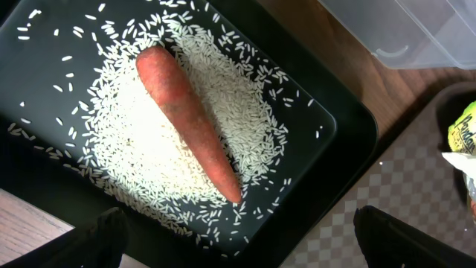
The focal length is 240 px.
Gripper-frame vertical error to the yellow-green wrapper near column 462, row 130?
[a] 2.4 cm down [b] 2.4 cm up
[a] 2.4 cm down
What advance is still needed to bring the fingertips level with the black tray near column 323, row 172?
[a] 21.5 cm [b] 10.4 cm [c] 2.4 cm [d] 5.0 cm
[b] 10.4 cm
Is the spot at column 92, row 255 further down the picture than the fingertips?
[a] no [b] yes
[b] yes
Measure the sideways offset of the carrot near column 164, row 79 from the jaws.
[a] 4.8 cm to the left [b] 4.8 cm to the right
[a] 4.8 cm to the left
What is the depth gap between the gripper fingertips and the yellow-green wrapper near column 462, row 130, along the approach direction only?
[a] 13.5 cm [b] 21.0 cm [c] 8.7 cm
[a] 13.5 cm
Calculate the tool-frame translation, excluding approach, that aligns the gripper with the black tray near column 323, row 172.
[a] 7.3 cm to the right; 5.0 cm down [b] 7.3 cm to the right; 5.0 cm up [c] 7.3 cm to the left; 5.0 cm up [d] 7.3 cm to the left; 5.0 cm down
[a] 7.3 cm to the right; 5.0 cm down
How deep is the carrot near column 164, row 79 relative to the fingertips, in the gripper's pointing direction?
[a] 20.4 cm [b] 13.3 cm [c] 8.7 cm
[c] 8.7 cm
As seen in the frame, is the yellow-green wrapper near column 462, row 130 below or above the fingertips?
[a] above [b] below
[a] above
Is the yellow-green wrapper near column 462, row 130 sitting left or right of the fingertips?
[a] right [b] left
[a] right
